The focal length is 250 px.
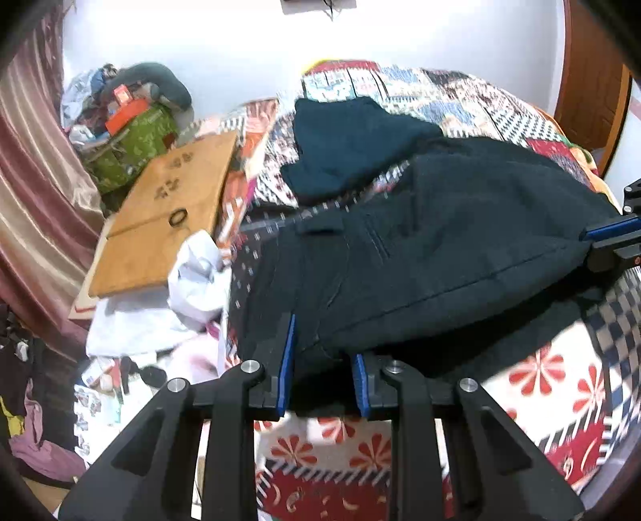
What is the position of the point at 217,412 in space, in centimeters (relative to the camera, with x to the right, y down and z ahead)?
(-2.9, 4.3, 5.4)

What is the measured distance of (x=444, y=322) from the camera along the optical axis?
0.090m

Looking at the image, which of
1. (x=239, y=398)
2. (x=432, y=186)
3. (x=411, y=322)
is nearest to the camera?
(x=239, y=398)

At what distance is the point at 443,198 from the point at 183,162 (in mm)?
635

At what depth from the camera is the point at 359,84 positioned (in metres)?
0.551

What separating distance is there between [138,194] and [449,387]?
725mm

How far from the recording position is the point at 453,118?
1.026 feet

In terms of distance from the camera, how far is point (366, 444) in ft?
0.419

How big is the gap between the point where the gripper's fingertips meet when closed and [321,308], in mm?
50

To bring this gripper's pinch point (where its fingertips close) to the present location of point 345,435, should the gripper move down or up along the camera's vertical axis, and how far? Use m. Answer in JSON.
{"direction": "down", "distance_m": 0.094}

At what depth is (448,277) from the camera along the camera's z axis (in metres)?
0.096

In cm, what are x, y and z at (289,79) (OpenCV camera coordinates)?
(-19.0, -107.2, 118.6)

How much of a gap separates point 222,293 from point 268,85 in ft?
4.613

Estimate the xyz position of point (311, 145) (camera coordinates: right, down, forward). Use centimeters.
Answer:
(-1.9, -20.3, 40.9)

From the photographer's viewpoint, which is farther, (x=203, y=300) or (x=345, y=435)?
(x=203, y=300)

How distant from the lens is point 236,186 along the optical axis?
496mm

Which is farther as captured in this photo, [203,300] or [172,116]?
[172,116]

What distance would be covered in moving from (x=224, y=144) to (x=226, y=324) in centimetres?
51.3

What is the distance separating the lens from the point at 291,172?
0.361 m

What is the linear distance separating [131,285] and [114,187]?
4.074 ft

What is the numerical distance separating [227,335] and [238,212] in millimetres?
277

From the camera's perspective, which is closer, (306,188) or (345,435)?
(345,435)

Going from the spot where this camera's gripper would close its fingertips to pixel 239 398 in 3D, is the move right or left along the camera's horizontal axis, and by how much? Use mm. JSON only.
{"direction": "left", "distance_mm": 24}

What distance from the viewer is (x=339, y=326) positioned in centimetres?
9.5

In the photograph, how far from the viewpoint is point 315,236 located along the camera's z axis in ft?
0.785

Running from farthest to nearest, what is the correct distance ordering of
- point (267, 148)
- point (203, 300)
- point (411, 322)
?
point (267, 148) → point (203, 300) → point (411, 322)

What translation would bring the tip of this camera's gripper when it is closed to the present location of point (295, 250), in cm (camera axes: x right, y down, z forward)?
(-2.4, -4.3, 10.2)
